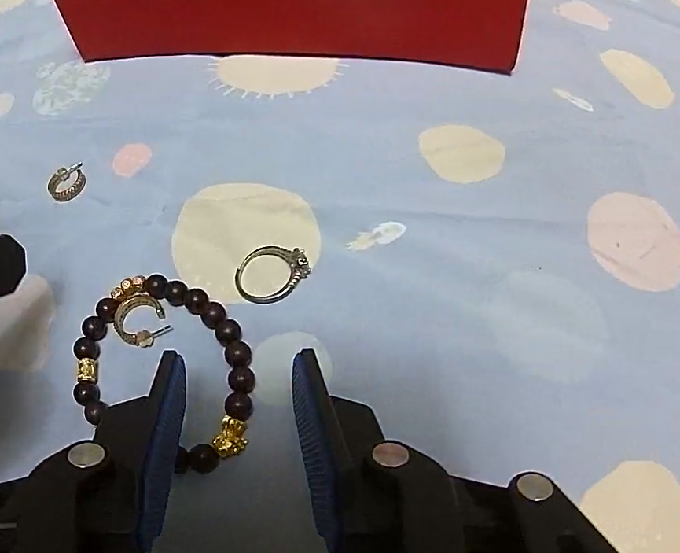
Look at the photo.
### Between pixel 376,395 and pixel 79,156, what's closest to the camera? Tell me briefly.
The nearer one is pixel 376,395.

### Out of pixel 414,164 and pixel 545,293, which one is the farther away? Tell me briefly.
pixel 414,164

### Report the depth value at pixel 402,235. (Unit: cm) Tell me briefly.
The depth is 16.3 cm.

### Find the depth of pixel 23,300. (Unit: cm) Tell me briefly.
It's 15.1 cm away.

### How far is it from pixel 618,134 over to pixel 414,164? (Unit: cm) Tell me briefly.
Just about 10.3 cm.

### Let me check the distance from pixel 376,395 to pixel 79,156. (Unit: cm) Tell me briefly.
Approximately 16.3 cm.

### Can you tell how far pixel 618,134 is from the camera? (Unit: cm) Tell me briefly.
18.7 cm.

